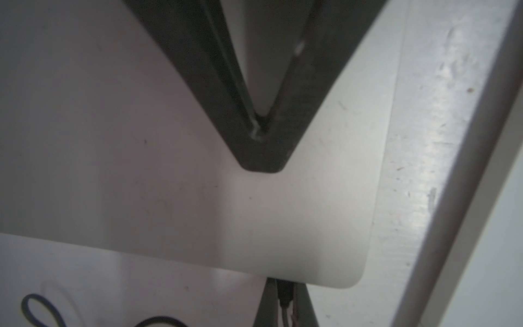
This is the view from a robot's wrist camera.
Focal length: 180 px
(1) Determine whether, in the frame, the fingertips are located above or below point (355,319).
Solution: Above.
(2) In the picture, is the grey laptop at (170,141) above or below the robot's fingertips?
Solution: Above.
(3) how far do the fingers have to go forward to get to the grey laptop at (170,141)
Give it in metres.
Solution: 0.020m.
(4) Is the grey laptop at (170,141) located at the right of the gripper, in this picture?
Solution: No.
